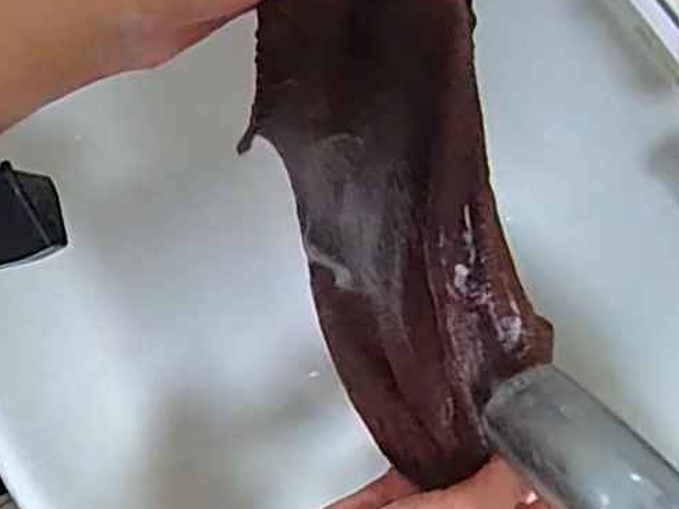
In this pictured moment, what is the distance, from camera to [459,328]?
0.335m

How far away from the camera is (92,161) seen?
1.811 feet

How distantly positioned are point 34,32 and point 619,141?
37.8 cm

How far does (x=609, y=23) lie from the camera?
0.512 m

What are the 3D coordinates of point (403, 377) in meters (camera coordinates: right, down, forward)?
(0.027, 0.052, 0.368)

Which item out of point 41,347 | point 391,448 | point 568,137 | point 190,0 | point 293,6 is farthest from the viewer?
point 568,137

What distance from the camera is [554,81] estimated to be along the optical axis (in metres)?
0.548

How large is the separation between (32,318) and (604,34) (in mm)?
375

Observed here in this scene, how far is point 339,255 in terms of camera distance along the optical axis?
0.497 meters

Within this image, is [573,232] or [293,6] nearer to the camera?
[293,6]

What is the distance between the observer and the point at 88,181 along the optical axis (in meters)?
0.550

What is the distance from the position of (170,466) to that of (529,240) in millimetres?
274

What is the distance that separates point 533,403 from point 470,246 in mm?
64

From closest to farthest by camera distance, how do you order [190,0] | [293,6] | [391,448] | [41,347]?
1. [190,0]
2. [293,6]
3. [391,448]
4. [41,347]

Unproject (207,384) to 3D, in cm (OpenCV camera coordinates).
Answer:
(-8.7, 8.5, 56.8)

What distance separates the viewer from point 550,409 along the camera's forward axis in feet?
0.967

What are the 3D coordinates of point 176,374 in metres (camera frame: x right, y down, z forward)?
(-0.106, 0.077, 0.559)

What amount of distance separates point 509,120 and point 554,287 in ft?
0.376

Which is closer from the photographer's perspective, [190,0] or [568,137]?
[190,0]

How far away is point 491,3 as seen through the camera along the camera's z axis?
536 millimetres

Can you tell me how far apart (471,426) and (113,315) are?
0.282 meters

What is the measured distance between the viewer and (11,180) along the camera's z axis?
29.7 cm
